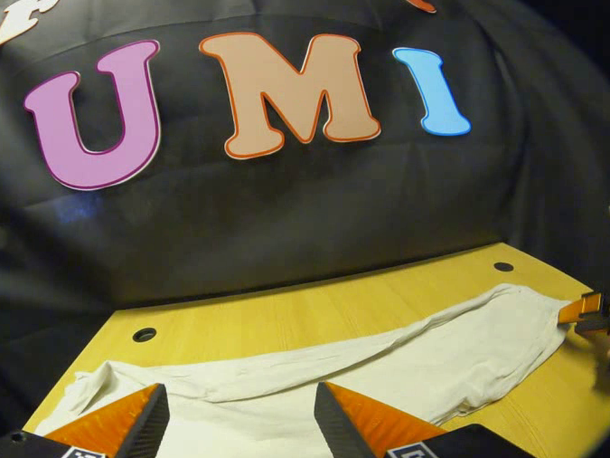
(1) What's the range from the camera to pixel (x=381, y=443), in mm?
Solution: About 74mm.
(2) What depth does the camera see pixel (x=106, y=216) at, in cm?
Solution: About 45.4cm.
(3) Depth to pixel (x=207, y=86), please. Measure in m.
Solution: About 0.439m.
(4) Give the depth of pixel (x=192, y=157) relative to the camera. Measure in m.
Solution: About 0.472m.
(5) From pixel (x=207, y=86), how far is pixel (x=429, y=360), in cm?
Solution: About 60.7cm.
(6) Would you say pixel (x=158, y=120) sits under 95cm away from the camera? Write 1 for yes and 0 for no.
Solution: 1
